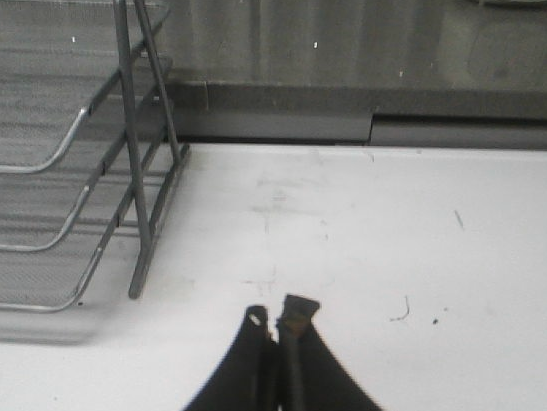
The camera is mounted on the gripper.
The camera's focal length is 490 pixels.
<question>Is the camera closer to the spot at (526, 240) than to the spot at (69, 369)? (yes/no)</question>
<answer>No.</answer>
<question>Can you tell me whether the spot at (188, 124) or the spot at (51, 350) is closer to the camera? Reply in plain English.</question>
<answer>The spot at (51, 350) is closer to the camera.</answer>
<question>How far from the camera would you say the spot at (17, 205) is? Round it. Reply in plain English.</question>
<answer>Roughly 0.55 metres from the viewpoint.</answer>
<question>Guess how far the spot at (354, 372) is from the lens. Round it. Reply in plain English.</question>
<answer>It's about 0.40 metres away.</answer>
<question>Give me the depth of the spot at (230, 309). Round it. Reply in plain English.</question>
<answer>Roughly 0.45 metres.</answer>
